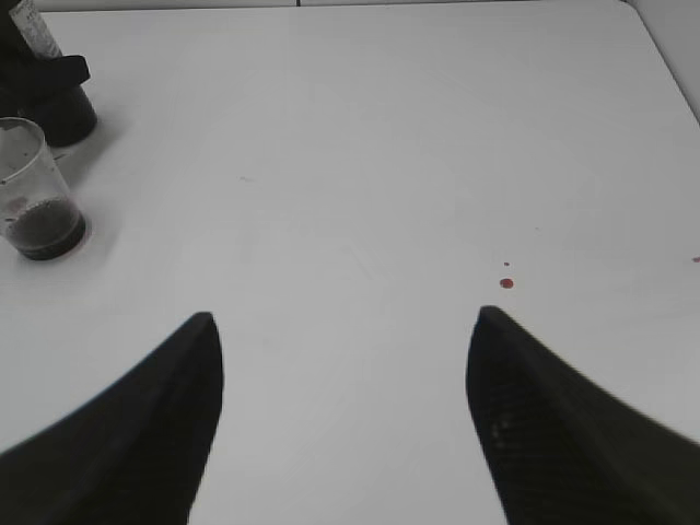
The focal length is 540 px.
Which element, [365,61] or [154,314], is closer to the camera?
[154,314]

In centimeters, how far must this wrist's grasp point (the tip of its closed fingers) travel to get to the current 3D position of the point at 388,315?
25.8

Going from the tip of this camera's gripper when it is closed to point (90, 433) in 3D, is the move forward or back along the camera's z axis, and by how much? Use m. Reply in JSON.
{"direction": "back", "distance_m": 0.049}

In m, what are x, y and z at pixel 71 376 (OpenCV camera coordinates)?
(-0.185, 0.088, 0.357)

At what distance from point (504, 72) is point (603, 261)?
0.777ft

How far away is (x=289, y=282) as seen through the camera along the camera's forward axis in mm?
397

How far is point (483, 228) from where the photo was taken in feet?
1.39

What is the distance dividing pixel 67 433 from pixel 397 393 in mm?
287

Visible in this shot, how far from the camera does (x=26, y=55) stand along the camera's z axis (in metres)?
0.43

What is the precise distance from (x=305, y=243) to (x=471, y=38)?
319mm

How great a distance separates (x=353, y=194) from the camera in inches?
17.74

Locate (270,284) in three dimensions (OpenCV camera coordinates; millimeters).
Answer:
(-61, 31, 397)

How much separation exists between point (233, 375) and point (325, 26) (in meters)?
0.42

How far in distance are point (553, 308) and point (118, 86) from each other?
46.7cm

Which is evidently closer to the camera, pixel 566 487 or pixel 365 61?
pixel 566 487

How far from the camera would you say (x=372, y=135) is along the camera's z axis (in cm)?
49.4

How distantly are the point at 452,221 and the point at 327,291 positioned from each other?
0.12m

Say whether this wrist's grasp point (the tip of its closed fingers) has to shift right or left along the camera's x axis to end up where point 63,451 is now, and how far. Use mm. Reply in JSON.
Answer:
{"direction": "left", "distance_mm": 35}

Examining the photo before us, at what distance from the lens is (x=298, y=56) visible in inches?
22.65

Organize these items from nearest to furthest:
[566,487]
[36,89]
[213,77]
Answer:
[566,487] → [36,89] → [213,77]

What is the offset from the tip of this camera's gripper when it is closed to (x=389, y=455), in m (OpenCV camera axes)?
(0.023, 0.100, 0.197)

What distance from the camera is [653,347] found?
0.35 meters

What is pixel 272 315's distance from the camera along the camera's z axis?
380 mm

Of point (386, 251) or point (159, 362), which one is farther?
point (386, 251)

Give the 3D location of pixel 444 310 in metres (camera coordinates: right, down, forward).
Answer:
(0.065, 0.047, 0.378)

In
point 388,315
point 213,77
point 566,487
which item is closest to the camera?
point 566,487

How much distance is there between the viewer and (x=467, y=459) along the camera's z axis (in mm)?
315
